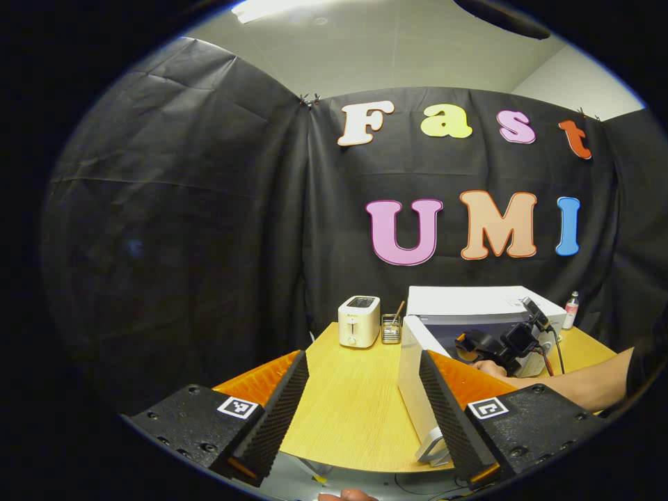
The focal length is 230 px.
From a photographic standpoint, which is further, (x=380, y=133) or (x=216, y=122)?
(x=380, y=133)

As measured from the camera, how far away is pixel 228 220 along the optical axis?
2.105ft

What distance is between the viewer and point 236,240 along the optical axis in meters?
0.672

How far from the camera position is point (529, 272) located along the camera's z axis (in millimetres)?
638

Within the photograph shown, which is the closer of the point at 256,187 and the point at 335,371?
the point at 335,371

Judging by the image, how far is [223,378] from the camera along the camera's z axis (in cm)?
53.0

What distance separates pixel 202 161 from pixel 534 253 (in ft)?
4.061

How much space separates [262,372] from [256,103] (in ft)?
3.209

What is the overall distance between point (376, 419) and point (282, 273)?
67.0 cm

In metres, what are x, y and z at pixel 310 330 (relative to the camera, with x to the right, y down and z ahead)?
(-0.120, 0.427, 0.995)

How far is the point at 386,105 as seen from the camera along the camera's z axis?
825 millimetres

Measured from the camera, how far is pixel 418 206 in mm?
801

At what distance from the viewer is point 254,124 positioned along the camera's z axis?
27.14 inches

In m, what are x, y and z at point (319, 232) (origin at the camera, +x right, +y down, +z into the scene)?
(-0.066, -0.087, 0.960)

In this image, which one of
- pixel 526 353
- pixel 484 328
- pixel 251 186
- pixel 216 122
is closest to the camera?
pixel 526 353

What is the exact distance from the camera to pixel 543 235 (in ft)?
1.971

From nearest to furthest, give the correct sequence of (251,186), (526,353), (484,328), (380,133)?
(526,353)
(484,328)
(251,186)
(380,133)

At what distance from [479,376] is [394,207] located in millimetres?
823

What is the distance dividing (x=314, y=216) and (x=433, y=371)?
90.7 centimetres

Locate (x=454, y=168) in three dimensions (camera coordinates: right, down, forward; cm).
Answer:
(46.4, -37.7, 73.6)

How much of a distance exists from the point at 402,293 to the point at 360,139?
79.2 centimetres

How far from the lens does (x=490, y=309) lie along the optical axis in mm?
387

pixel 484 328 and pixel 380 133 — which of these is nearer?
pixel 484 328
